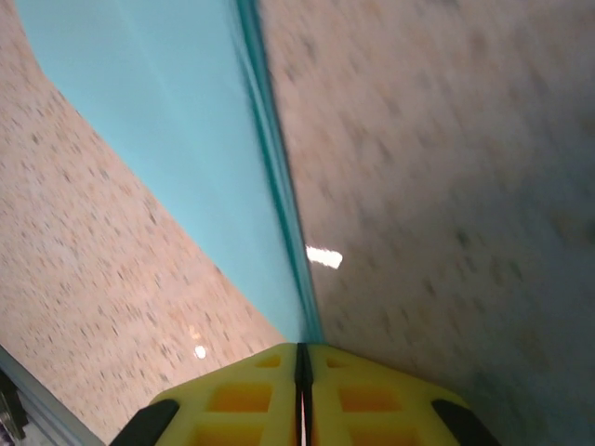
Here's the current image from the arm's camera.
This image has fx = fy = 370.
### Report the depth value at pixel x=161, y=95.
It's about 8.9cm away.

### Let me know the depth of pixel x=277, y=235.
Around 8.1cm.

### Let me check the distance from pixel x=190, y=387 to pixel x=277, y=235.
Close to 3.5cm.

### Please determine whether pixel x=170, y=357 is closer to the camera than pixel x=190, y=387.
No.

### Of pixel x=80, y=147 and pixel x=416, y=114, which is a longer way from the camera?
It would be pixel x=80, y=147.

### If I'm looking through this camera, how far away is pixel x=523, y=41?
Somewhere near 4.9cm.

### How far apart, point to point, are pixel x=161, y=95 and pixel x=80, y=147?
That's roughly 5.9cm.

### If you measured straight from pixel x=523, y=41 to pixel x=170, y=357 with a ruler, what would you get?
Approximately 14.1cm.

